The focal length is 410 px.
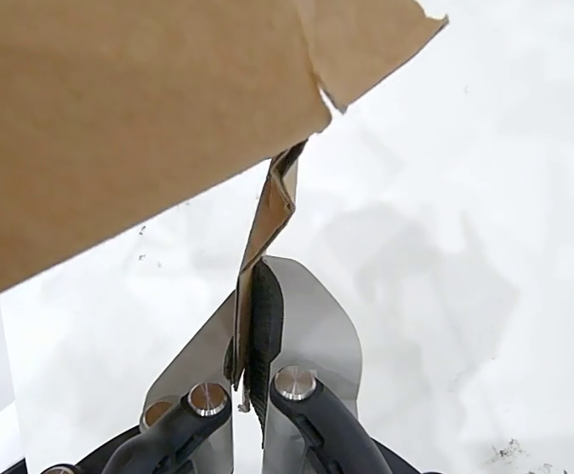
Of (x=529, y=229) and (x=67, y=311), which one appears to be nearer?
(x=529, y=229)

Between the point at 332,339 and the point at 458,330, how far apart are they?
0.12 m

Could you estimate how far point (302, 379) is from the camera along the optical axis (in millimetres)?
79

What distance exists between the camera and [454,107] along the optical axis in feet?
0.77

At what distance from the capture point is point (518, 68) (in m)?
0.23

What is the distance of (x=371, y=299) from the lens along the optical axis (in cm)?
21.4

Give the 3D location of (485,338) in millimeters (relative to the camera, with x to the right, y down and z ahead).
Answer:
(87, 47, 186)

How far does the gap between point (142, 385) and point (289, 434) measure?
0.21m

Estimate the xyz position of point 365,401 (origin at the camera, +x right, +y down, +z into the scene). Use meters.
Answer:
(0.035, 0.082, 0.196)

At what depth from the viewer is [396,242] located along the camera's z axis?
219 mm

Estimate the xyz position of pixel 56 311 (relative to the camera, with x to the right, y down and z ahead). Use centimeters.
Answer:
(-18.5, 6.0, 30.5)

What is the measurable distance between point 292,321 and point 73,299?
10.68 inches

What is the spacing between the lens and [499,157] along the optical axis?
214 millimetres

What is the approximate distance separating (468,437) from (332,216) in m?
0.13

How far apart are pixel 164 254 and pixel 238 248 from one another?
0.196 feet

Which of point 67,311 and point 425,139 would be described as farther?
point 67,311

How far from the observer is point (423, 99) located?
0.796 feet

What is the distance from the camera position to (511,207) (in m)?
0.20

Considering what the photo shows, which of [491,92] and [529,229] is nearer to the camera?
[529,229]

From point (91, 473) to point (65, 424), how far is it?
0.801 ft

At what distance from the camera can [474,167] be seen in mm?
217

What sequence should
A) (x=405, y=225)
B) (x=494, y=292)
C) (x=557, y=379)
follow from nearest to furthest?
(x=557, y=379), (x=494, y=292), (x=405, y=225)

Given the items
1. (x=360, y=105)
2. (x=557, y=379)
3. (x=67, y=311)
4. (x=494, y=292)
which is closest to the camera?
(x=557, y=379)
